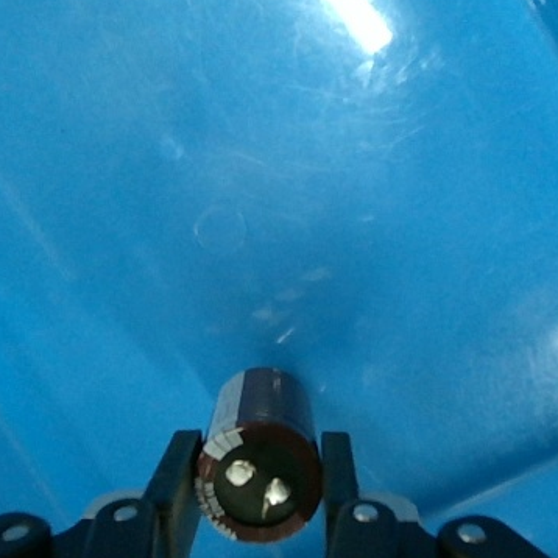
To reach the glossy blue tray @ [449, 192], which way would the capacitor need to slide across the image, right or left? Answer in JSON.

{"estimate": "right"}

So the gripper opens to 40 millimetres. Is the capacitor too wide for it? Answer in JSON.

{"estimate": false}

